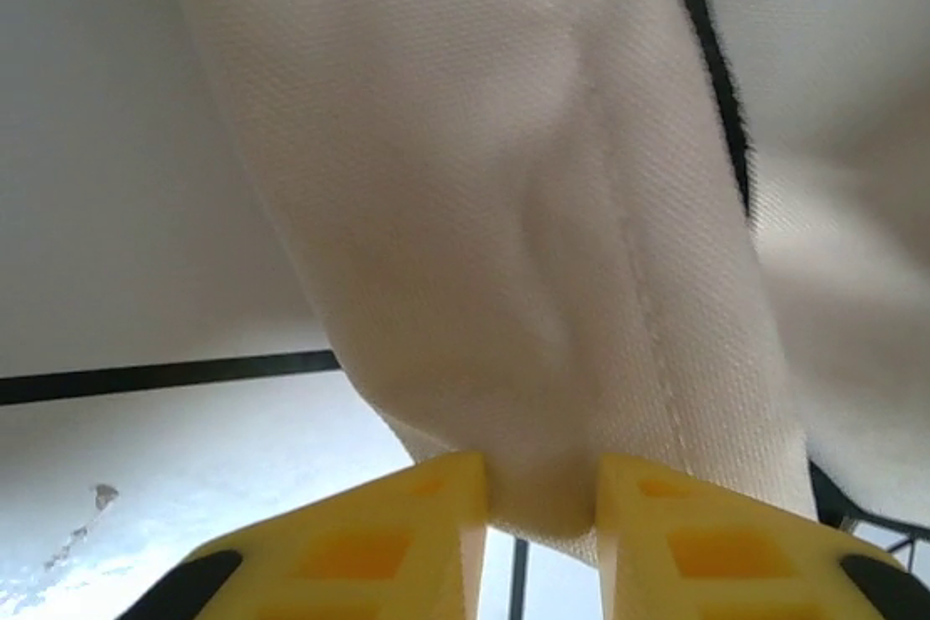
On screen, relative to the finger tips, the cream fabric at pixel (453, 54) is higher.
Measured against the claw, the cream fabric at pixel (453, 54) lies left.
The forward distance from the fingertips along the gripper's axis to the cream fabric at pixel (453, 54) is 0.6 in.
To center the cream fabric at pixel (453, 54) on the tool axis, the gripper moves 0.4 in to the left and 2.2 in up.
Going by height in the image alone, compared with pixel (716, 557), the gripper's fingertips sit higher.
